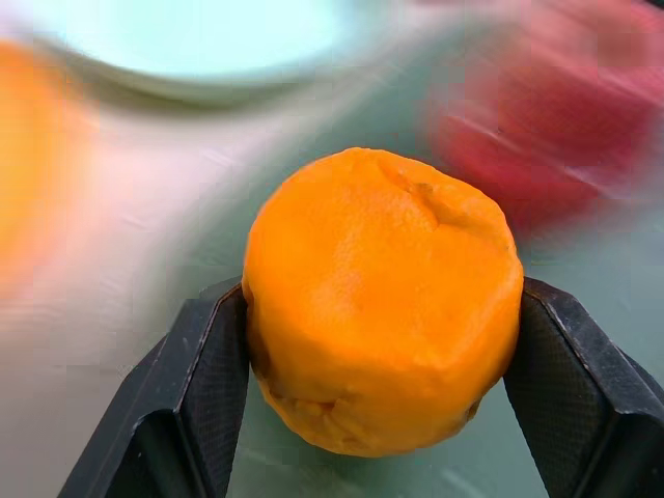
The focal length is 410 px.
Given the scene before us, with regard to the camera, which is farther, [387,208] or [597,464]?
[387,208]

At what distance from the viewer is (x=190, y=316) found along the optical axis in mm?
74

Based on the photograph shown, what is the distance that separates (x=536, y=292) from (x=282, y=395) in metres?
0.054

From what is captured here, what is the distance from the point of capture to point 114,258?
14.8cm

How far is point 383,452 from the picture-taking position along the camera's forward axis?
0.079 m

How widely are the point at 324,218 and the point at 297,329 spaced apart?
0.077 feet

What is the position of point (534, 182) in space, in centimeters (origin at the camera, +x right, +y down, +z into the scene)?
(6.1, -2.1, 12.2)

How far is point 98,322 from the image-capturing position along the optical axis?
13.3 centimetres

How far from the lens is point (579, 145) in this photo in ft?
0.374

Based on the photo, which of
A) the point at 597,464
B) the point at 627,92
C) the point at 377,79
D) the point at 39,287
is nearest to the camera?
the point at 597,464

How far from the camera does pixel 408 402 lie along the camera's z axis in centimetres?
6.7

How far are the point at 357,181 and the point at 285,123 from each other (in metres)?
0.118

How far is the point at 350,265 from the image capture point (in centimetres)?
7.6

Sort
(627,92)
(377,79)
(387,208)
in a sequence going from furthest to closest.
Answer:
(377,79)
(627,92)
(387,208)

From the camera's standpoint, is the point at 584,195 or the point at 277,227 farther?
the point at 584,195

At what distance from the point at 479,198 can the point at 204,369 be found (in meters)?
0.062

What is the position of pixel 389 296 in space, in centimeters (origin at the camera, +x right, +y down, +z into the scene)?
(1.0, 0.8, 7.3)

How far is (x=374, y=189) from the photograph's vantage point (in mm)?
86

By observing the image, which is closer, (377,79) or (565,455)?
(565,455)

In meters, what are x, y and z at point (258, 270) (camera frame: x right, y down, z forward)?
(-0.014, 0.004, 0.078)

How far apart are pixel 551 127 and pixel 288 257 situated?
86 millimetres

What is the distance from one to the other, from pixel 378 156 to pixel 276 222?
2.8cm

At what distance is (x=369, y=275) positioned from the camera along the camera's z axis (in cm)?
7.5
